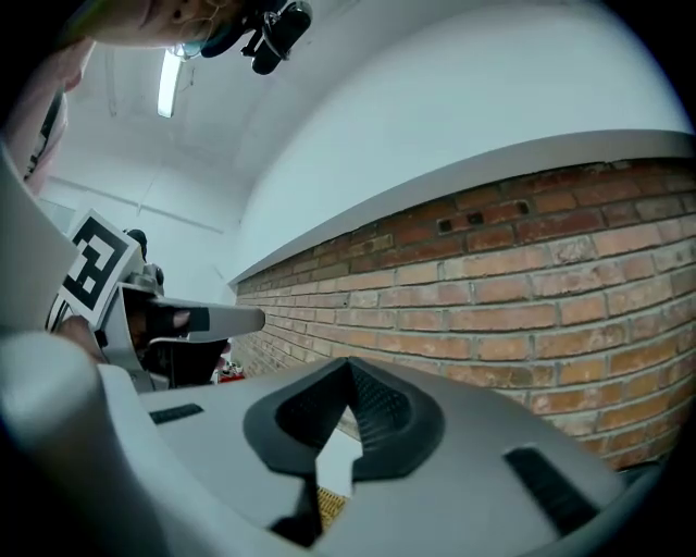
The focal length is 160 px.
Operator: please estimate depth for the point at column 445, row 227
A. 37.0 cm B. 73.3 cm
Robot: A
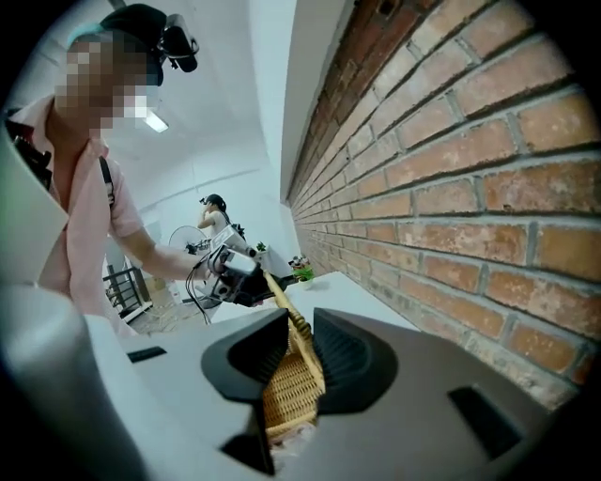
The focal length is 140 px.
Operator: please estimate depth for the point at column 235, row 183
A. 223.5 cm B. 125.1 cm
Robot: A
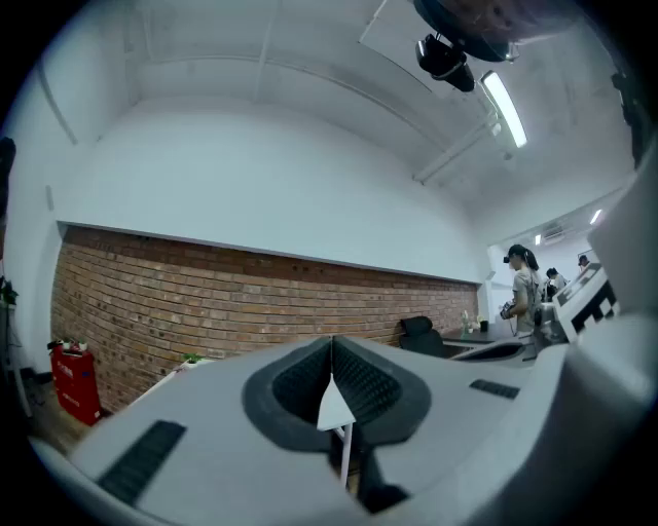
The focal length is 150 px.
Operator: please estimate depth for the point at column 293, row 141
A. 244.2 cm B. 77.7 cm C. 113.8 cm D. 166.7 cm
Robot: C
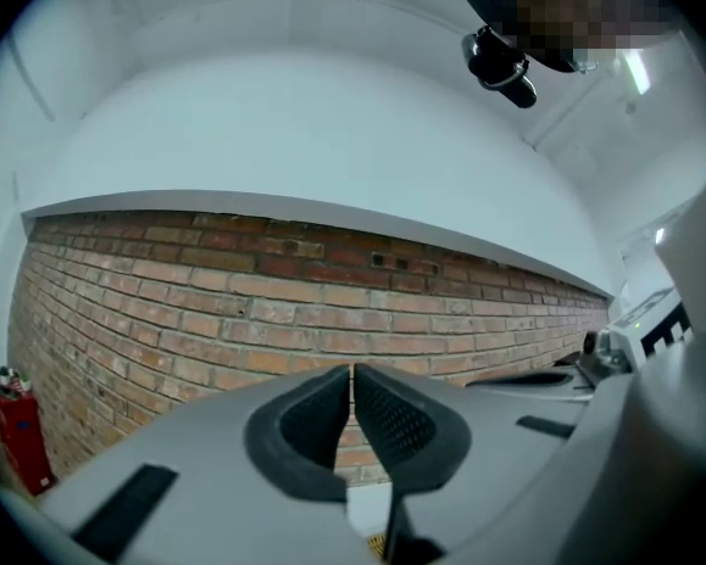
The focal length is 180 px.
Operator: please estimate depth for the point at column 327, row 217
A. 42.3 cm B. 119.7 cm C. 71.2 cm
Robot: A
